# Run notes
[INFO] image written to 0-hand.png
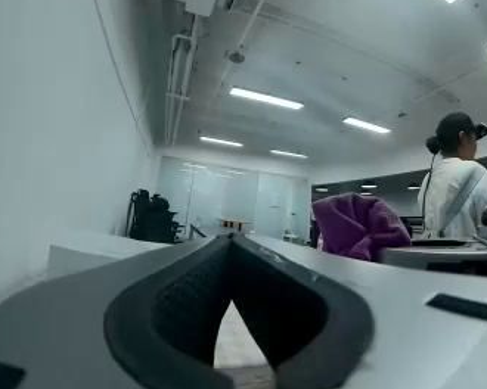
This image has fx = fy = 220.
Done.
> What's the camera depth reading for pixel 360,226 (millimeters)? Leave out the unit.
208
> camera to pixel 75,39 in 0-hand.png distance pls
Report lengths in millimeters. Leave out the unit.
741
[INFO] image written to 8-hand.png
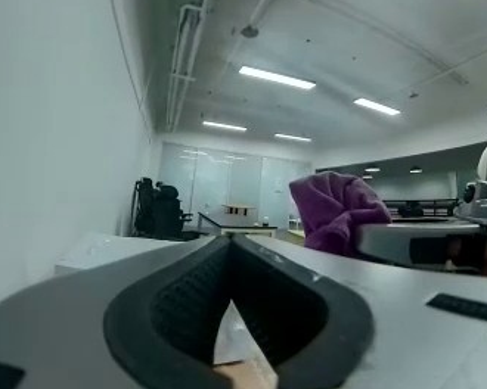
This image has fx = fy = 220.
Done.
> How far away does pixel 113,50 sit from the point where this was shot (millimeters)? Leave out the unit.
1146
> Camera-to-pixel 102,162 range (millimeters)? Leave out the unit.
1535
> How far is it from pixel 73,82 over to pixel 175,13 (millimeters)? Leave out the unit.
2677
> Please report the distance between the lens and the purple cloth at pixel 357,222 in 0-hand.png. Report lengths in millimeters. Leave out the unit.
210
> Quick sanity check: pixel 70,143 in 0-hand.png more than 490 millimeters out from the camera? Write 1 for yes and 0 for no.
1
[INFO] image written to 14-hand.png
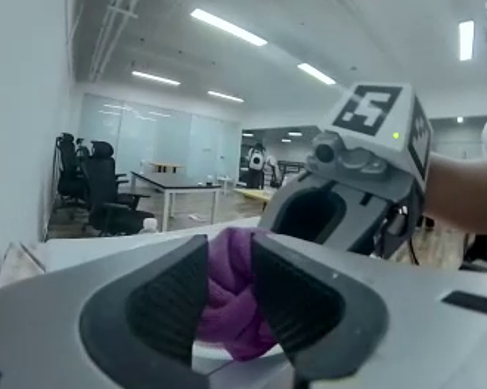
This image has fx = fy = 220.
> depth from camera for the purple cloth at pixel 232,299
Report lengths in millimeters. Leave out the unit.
125
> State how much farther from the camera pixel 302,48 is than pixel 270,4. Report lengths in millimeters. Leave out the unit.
1300
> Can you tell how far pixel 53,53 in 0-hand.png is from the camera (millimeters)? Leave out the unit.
626
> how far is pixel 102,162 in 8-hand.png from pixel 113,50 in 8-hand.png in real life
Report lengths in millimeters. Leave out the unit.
861
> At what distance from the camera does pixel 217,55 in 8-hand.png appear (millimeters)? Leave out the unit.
3583
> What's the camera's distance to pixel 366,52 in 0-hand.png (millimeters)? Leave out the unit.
2465
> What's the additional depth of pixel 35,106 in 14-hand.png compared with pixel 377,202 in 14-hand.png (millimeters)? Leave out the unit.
862
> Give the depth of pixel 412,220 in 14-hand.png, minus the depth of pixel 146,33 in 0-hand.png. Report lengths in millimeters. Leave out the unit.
-1940
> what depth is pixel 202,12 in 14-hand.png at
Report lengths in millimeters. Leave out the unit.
1996
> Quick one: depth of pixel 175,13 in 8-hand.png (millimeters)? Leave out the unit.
2390
